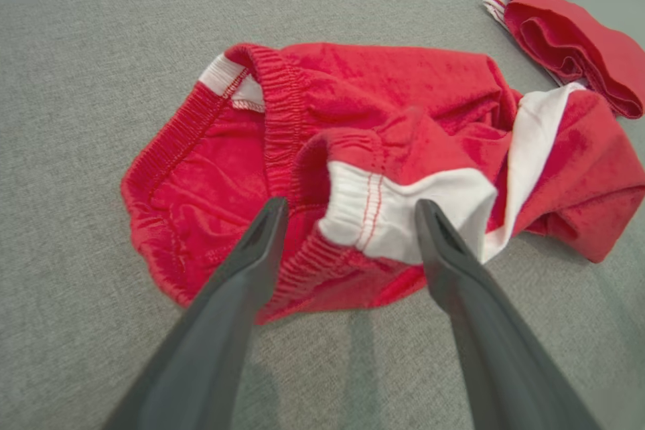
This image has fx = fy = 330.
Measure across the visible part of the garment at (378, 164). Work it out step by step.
True size: about 23.8 cm
Edges: (125, 201), (621, 130)
Size in pixels = sqrt((621 - 125)^2 + (201 - 130)^2) = 501 px
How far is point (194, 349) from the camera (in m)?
0.06
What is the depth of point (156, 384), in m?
0.05
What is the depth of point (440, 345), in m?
0.16
